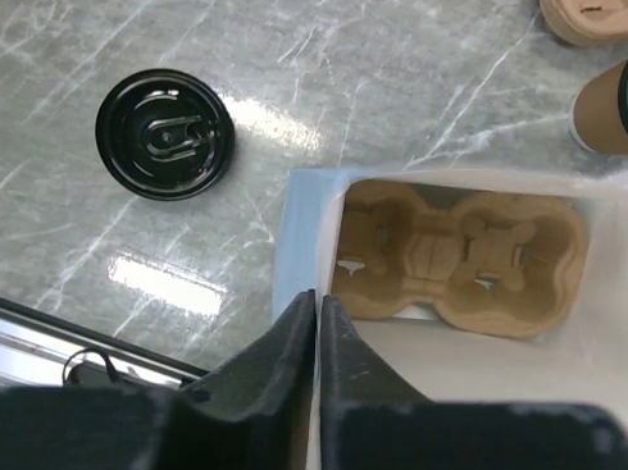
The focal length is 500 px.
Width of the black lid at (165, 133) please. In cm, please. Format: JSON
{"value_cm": 9.1}
